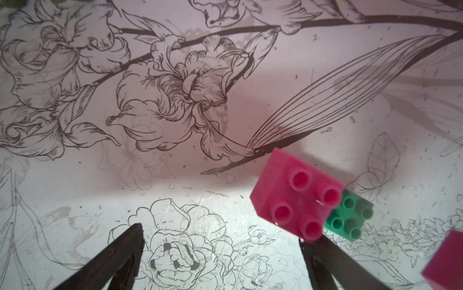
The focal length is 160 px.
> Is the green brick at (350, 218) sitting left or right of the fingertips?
In this image, the green brick at (350, 218) sits on the gripper's right.
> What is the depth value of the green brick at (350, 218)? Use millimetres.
Looking through the camera, the green brick at (350, 218) is about 114 millimeters away.
